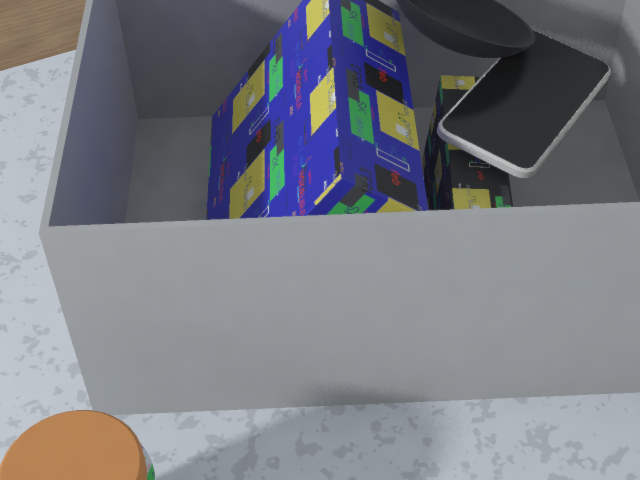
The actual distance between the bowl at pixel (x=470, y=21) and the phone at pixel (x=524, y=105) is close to 4.0 inches.
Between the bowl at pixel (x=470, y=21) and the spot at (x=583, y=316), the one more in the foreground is the spot at (x=583, y=316).
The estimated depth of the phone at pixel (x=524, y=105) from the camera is 28.1 inches.
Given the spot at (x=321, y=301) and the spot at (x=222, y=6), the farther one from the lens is the spot at (x=222, y=6).
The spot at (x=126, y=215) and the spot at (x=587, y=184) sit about 14.0 inches from each other.
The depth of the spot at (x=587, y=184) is 32.8 inches.
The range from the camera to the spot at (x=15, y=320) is 29.8 inches.
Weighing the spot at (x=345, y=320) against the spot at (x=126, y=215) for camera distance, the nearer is the spot at (x=345, y=320).
